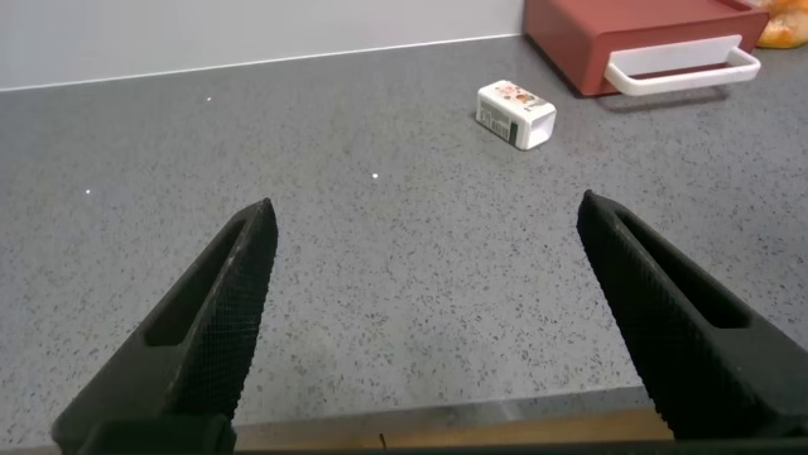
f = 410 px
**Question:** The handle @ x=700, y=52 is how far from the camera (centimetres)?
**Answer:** Around 45.9cm.

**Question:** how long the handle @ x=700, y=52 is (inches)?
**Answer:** Around 6.1in.

